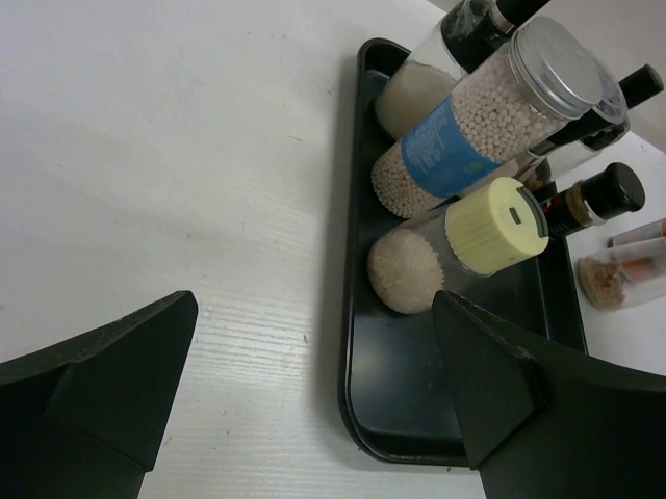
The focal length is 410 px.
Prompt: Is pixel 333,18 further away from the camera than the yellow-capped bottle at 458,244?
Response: yep

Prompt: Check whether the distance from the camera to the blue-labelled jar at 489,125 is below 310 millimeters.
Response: yep

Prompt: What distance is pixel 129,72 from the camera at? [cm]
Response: 25.7 centimeters

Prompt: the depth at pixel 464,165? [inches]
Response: 10.1 inches

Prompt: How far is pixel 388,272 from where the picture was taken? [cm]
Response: 27.0 centimeters

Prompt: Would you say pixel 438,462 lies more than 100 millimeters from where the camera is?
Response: yep

